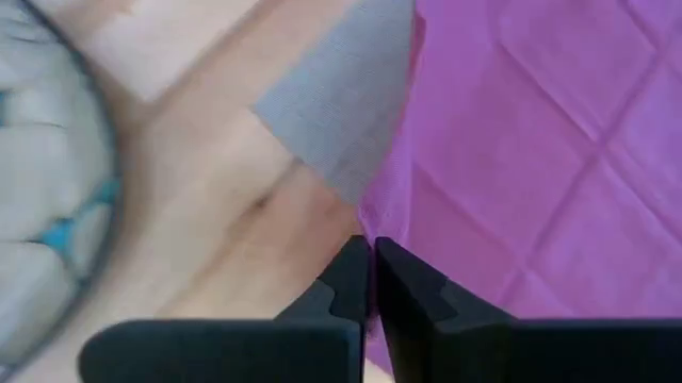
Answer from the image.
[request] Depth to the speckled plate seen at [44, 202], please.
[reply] 16.6 cm.
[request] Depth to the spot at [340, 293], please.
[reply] 6.7 cm.
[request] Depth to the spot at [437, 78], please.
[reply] 24.0 cm.
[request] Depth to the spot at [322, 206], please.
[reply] 21.6 cm.
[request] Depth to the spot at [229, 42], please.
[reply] 20.3 cm.
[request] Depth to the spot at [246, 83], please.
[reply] 20.5 cm.
